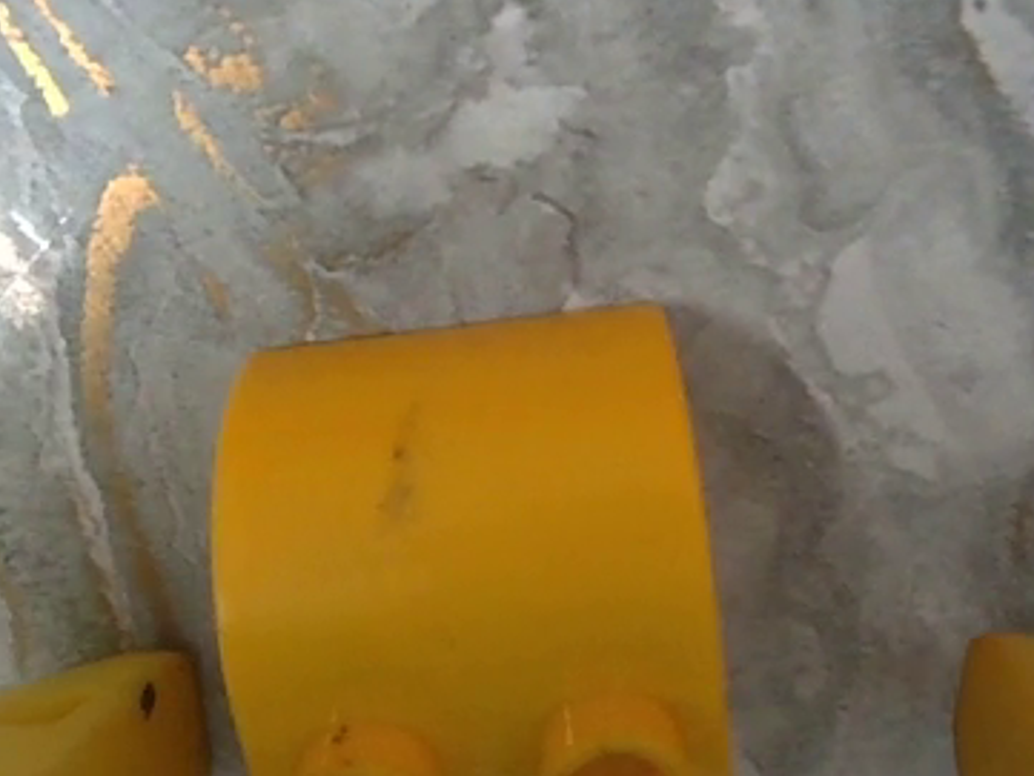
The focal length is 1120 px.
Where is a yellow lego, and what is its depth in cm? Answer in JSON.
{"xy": [468, 622], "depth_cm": 7.0}
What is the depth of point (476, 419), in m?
0.075
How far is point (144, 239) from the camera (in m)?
0.081
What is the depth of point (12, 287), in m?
0.082
